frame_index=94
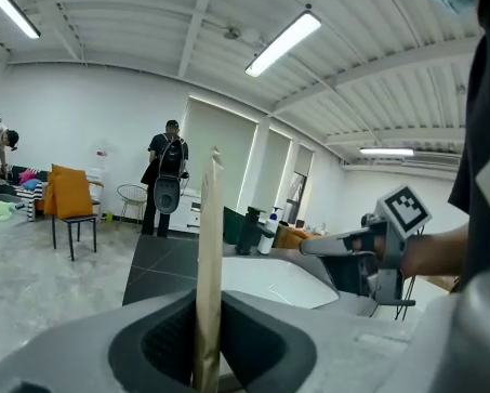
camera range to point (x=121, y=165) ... 2.24 m.
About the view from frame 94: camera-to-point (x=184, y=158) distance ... 1.87 m.
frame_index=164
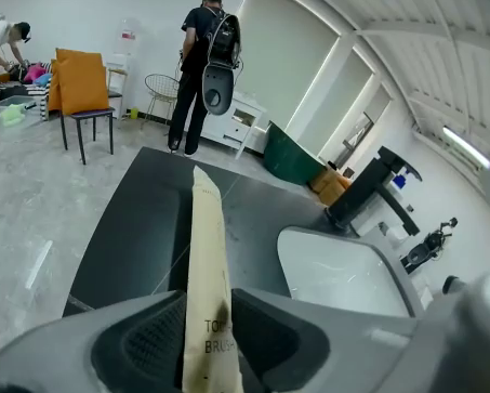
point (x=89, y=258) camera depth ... 0.08 m.
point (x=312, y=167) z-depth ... 2.67 m.
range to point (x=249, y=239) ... 0.19 m.
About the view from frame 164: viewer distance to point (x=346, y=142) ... 3.72 m.
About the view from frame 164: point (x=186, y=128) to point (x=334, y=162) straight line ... 3.70 m.
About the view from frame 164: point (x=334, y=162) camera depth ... 4.10 m.
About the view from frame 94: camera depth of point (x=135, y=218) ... 2.42 m.
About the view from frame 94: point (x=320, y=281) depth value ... 0.56 m.
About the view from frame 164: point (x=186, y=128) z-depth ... 2.05 m.
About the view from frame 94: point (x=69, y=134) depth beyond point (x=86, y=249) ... 0.49 m.
